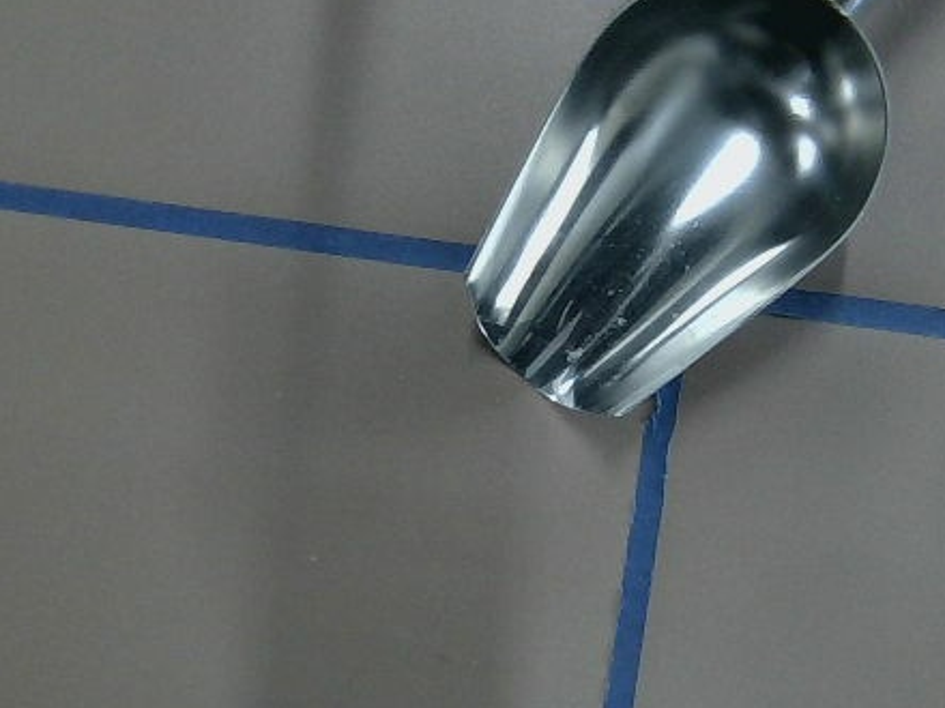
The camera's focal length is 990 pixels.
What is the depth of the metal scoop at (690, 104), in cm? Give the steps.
True size ≈ 9.5 cm
Edge pixels: (594, 46), (863, 208)
Apparent size = √((863 - 594)² + (208 - 46)²) = 314 px
Depth = focal length × true size / apparent size = 990 × 9.5 / 314 = 30.0 cm
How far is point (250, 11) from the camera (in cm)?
35.0
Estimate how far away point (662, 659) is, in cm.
33.9
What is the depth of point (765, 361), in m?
0.337
